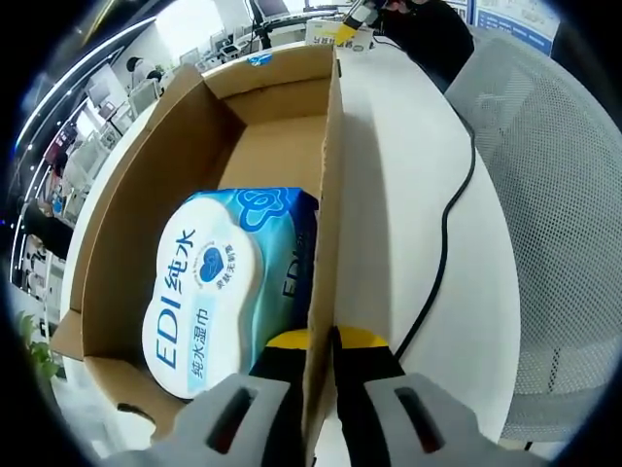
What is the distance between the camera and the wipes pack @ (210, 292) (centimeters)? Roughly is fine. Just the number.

8

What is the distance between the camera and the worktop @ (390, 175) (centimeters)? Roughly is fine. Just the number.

16

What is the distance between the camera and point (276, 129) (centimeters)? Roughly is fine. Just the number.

21

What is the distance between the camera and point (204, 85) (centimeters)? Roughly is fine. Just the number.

15

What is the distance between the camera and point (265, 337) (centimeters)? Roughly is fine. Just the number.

8

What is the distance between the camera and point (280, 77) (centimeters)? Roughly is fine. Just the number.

16

